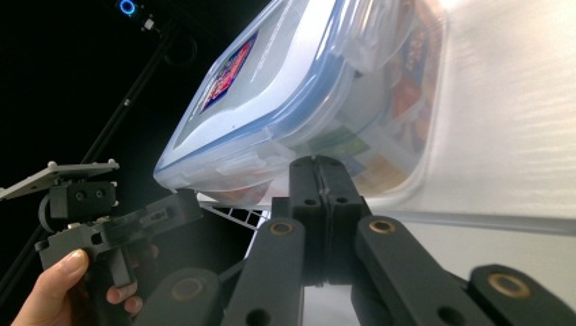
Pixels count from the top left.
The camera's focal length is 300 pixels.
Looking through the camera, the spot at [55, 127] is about 106.6 centimetres away.
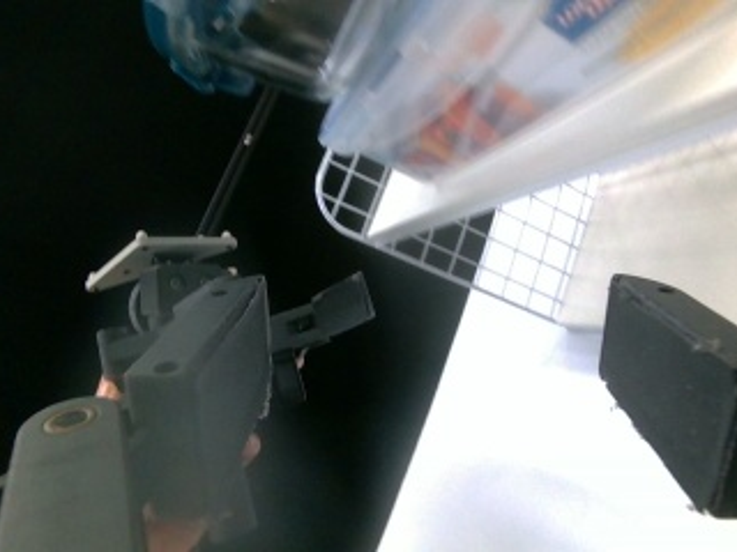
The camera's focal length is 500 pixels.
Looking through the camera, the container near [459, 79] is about 16.6 centimetres away.
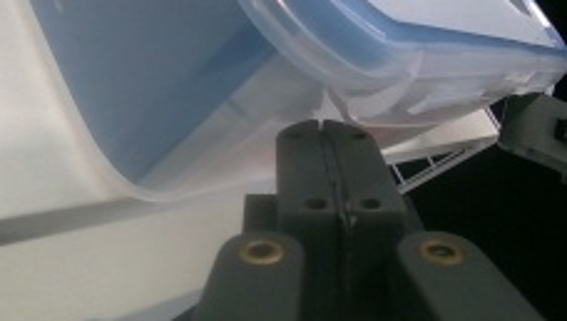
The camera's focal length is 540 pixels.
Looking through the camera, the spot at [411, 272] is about 6.9 centimetres away.
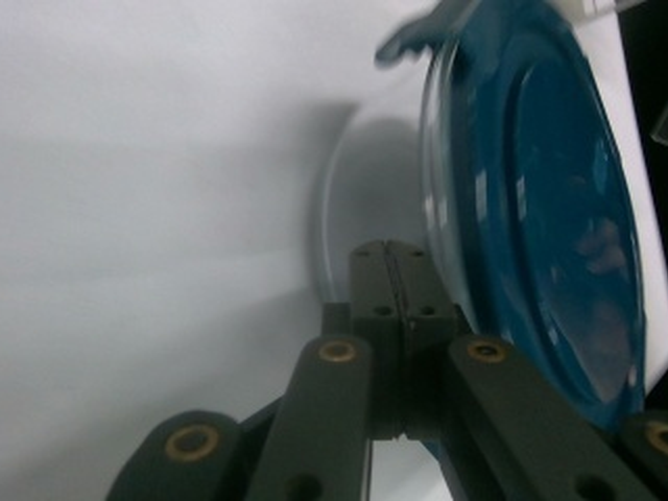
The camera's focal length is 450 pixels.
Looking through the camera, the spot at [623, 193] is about 17.5 centimetres away.
